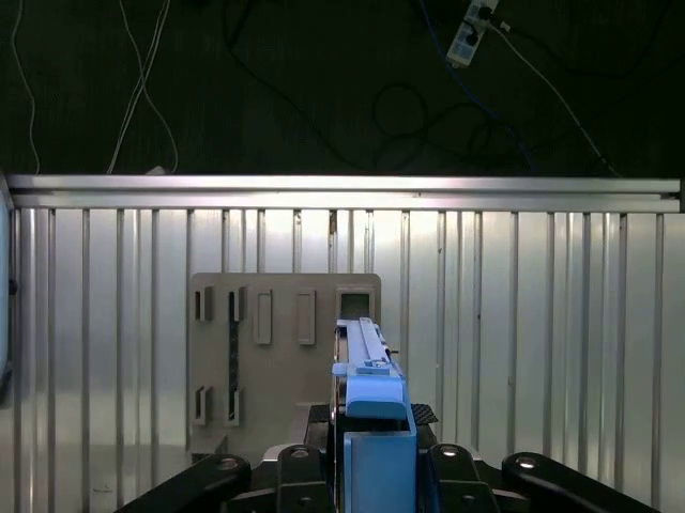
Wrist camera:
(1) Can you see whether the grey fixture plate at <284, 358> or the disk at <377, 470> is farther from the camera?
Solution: the grey fixture plate
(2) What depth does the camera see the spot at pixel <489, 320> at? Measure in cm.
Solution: 46.5 centimetres
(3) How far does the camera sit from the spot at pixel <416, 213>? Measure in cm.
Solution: 46.6 centimetres
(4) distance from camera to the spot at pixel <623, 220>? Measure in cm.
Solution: 46.2 centimetres
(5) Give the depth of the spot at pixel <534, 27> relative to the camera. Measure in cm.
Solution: 127.2 centimetres
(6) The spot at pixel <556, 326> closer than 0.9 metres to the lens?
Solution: yes
